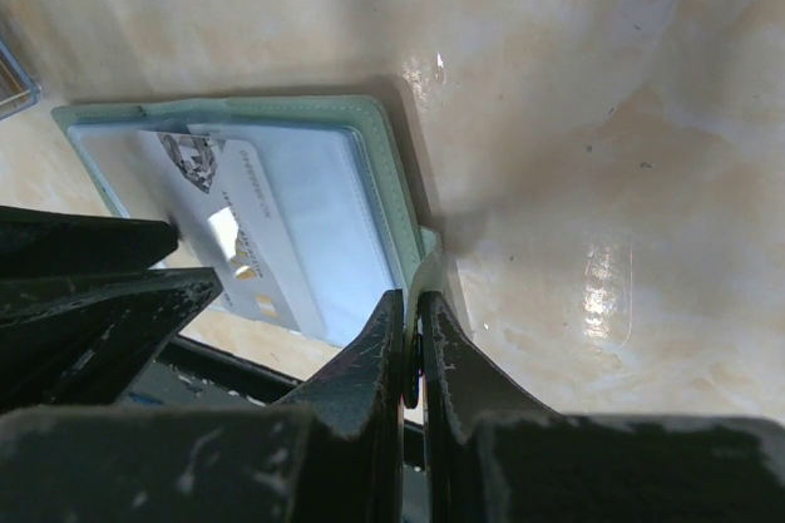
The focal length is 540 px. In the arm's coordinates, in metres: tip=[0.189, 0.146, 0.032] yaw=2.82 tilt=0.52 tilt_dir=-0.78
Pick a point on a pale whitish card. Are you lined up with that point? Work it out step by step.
Pale whitish card: pixel (222, 210)
Where the gripper would land: (446, 262)
Error right in the picture ≈ -0.082 m
Error up in the picture ≈ -0.004 m
Picture right, in the arm's axes = (cos(yaw), sin(yaw)) = (cos(2.82), sin(2.82)) = (-0.949, 0.316)
Picture up, in the arm's axes = (-sin(yaw), cos(yaw)) = (-0.316, -0.949)
Move = error right * picture right + error up * picture up = -0.082 * (-0.949, 0.316) + (-0.004) * (-0.316, -0.949) = (0.079, -0.022) m
Goal = tip + move = (0.189, 0.146) + (0.079, -0.022) = (0.268, 0.124) m
Length of the move = sqrt(0.079^2 + (-0.022)^2) = 0.082 m
Lined up (within 0.02 m)? 0.082 >= 0.02, so no
